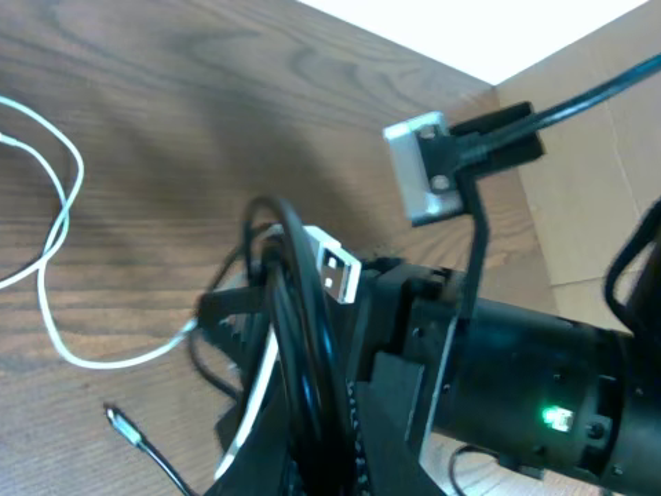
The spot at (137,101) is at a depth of 0.35 m.
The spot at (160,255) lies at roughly 0.33 m from the camera.
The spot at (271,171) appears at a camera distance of 0.43 m.
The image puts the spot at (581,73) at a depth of 0.78 m.
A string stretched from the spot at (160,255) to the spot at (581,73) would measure 0.79 m.
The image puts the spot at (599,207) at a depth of 0.78 m.
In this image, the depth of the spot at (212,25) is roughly 0.42 m.
